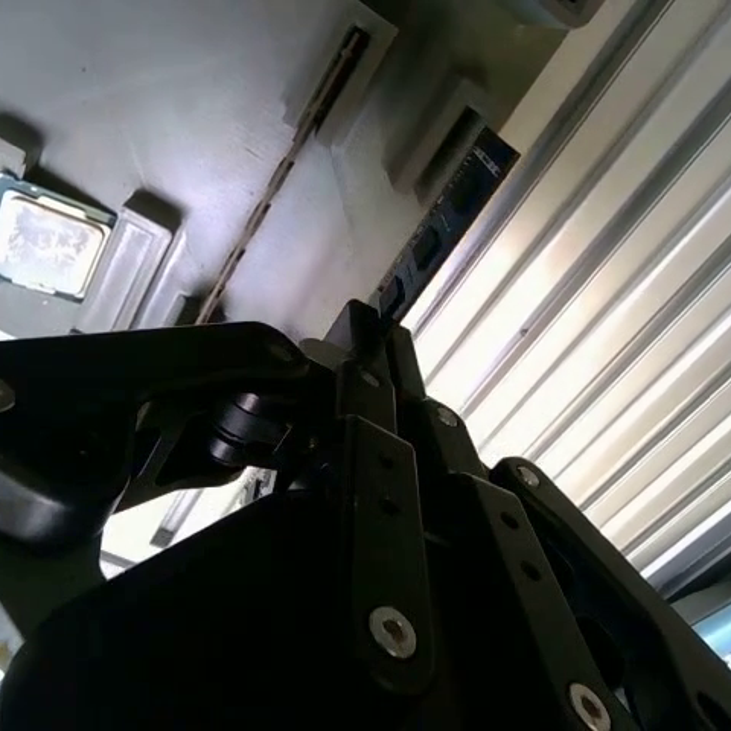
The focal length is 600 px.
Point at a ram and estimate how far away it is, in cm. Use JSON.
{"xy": [443, 213], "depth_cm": 13.9}
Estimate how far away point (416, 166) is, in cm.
17.7
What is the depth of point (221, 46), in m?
0.172
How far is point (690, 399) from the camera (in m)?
0.245
